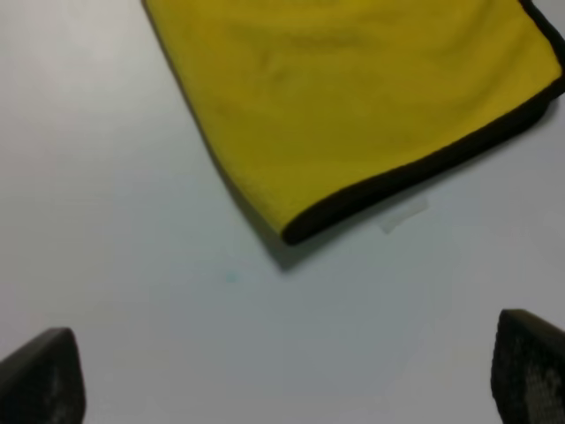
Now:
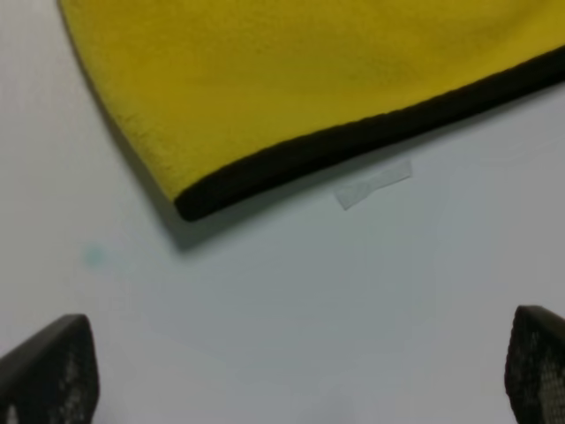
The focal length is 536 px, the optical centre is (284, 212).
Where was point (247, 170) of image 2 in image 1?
[323, 208]
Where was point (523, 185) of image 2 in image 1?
[511, 207]
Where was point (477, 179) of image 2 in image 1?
[476, 207]
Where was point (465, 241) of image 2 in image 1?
[476, 251]
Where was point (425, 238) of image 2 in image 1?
[447, 251]
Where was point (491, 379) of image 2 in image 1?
hidden
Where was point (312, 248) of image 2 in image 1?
[368, 263]
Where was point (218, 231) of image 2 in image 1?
[305, 256]
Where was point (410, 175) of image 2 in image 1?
[428, 208]
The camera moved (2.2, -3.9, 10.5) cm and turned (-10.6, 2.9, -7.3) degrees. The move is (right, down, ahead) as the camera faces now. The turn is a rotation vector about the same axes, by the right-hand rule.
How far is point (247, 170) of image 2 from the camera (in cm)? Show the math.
In image 1: (323, 208)
Lens distortion: small
Corrected for the turn = (323, 208) rotated by (10.6, -2.9, 7.3) degrees = (303, 111)
Disparity in y = 111 - 170 = -59 px
Pixels from centre = 111 - 212 = -101 px
Depth = (focal length * move down - pixels from centre * move ahead) / disparity = (536 * (-3.9) - (-101) * 10.5) / (-59) = (-2090.4 - (-1060.5)) / (-59) = -1029.9 / (-59) = 17.5 cm
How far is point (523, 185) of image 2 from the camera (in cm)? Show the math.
In image 1: (511, 207)
Lens distortion: small
Corrected for the turn = (511, 207) rotated by (10.6, -2.9, 7.3) degrees = (488, 135)
Disparity in y = 135 - 185 = -50 px
Pixels from centre = 135 - 212 = -77 px
Depth = (focal length * move down - pixels from centre * move ahead) / disparity = (536 * (-3.9) - (-77) * 10.5) / (-50) = (-2090.4 - (-808.5)) / (-50) = -1281.9 / (-50) = 25.6 cm
